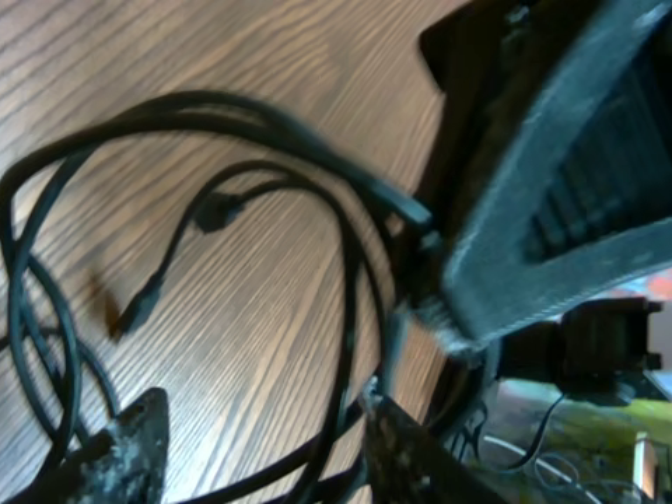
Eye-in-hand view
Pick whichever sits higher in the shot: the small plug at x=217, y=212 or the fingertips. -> The small plug at x=217, y=212.
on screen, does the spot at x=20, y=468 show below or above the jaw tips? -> Below.
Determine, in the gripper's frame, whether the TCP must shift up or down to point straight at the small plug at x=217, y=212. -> Down.
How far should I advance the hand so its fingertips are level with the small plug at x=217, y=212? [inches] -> About 7.5 in.
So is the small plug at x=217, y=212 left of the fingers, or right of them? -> Left.
